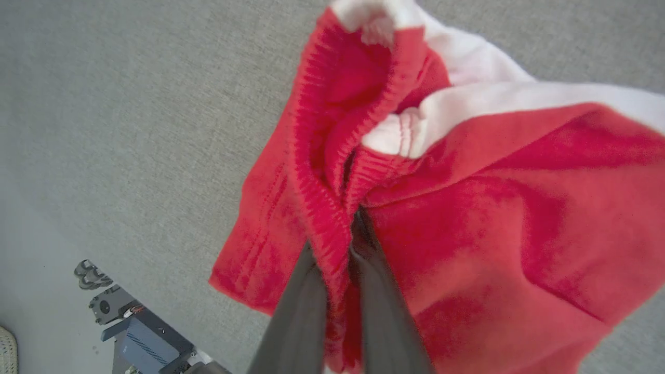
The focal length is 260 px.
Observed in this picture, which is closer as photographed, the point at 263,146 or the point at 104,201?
the point at 263,146

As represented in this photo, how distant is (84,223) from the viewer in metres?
0.18

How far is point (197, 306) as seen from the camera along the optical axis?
167 millimetres

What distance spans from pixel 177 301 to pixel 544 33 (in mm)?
255

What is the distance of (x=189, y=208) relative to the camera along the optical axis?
156mm

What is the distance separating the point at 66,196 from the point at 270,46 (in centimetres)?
19.1

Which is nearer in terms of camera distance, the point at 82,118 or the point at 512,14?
the point at 512,14

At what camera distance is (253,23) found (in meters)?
0.14

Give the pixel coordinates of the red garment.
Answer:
(467,207)

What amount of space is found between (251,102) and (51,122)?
166mm

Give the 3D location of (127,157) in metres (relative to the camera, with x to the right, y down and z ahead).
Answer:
(-0.133, -0.018, 0.163)

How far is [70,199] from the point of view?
0.18m

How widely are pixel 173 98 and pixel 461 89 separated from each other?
0.15 m

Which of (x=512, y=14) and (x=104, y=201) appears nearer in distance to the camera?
(x=512, y=14)

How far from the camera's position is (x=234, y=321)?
6.33 inches

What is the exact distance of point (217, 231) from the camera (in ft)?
0.50

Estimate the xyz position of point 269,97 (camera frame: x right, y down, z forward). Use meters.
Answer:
(-0.034, -0.047, 0.137)

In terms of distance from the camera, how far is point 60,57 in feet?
0.55
